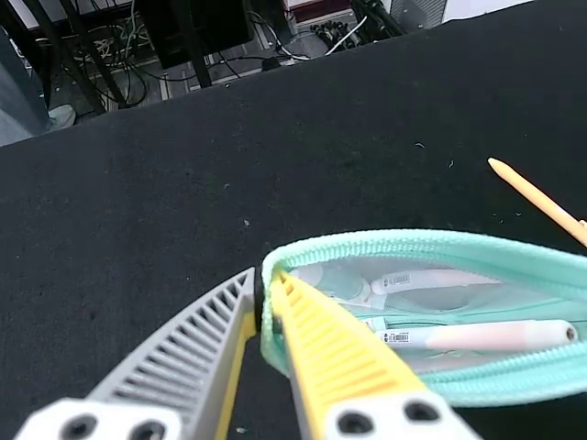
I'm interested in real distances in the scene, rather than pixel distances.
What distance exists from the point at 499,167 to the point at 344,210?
13.6 centimetres

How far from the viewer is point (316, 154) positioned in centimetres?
38.1

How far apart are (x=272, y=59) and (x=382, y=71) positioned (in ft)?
3.941

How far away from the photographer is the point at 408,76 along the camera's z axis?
15.83 inches

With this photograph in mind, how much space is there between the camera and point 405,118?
387 millimetres

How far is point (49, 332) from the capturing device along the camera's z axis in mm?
336

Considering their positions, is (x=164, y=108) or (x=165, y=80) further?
(x=165, y=80)

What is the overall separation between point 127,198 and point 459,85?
32.5 cm

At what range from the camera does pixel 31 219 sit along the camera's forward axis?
37.6cm

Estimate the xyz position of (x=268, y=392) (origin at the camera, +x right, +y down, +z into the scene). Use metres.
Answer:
(-0.011, 0.127, 0.298)

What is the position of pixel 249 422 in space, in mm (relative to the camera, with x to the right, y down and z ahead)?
(-23, 145, 293)

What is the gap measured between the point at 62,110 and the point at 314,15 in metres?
1.023

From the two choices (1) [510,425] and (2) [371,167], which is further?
(2) [371,167]

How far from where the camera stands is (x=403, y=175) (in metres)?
0.366

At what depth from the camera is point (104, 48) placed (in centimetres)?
166.7

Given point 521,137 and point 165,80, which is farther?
point 165,80

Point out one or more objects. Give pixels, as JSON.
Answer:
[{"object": "pink-barrelled pen", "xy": [477, 335]}, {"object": "white pen", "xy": [432, 280]}]

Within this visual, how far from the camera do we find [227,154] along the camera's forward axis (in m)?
0.387
